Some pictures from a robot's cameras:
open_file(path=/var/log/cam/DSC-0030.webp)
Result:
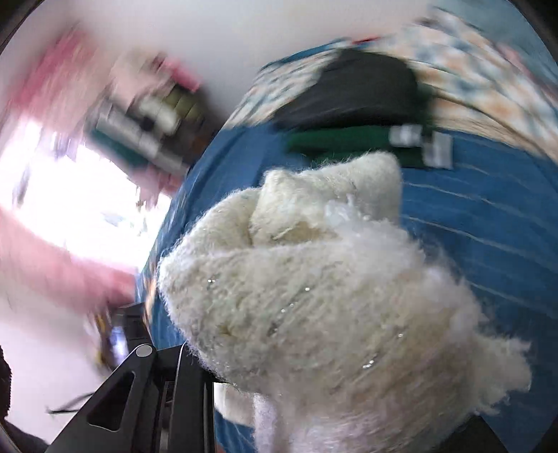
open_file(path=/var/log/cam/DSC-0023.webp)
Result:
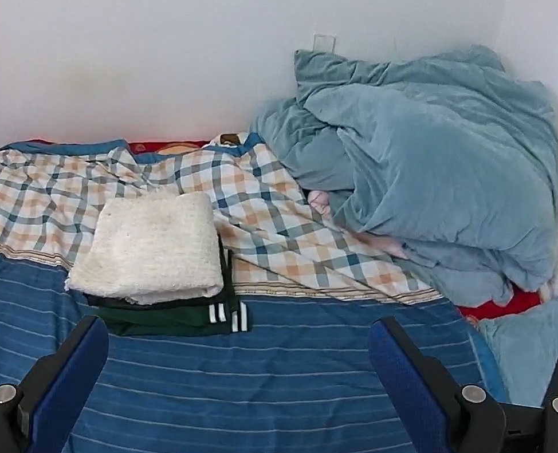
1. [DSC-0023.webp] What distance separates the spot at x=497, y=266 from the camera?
111.7 cm
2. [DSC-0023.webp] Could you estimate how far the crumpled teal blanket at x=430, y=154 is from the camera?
97.3 cm
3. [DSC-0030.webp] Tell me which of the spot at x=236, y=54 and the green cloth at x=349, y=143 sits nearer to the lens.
the green cloth at x=349, y=143
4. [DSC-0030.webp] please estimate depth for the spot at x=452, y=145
34.4 cm
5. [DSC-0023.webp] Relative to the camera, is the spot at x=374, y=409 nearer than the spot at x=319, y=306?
yes
